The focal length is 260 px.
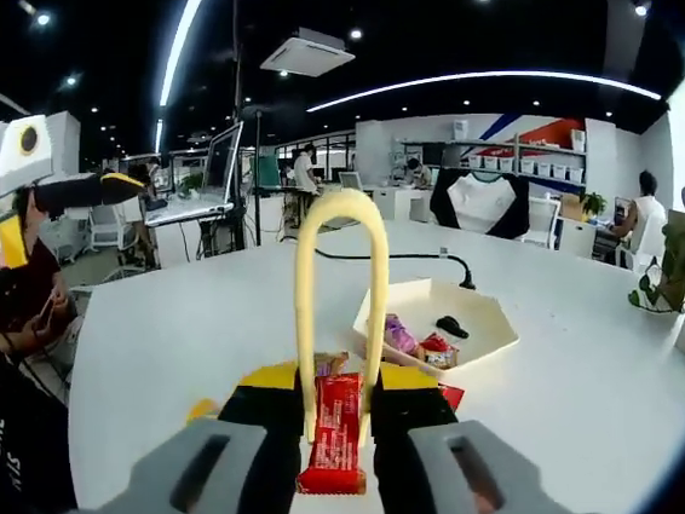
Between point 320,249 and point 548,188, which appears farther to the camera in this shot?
point 548,188

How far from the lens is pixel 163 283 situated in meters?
0.427

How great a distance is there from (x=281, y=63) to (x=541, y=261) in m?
3.432

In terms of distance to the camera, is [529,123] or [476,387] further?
[529,123]

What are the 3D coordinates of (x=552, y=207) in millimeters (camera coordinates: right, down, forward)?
(1713, -383, 1517)

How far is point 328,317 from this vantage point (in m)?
0.354

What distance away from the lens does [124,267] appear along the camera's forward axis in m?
1.990

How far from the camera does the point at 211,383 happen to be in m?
0.212

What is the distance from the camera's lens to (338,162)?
18.753 feet

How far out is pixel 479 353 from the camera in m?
0.250

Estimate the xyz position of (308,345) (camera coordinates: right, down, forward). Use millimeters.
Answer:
(-10, 27, 74)

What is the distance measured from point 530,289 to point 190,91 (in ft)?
15.982

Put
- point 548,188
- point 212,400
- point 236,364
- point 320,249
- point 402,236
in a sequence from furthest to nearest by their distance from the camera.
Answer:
point 548,188
point 402,236
point 320,249
point 236,364
point 212,400

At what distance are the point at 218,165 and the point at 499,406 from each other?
0.888 meters

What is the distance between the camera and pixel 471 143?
13.683 ft

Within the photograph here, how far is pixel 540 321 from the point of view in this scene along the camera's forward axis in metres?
0.304

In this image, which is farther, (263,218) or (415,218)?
(415,218)

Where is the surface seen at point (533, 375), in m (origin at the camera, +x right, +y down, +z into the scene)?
(0.216, 0.137, 0.204)

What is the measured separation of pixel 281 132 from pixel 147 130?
4589 mm

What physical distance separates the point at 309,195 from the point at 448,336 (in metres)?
4.248

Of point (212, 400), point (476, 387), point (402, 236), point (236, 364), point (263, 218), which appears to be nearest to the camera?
point (212, 400)

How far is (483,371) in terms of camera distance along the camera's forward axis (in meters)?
0.229

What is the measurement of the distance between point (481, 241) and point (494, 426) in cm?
75.0
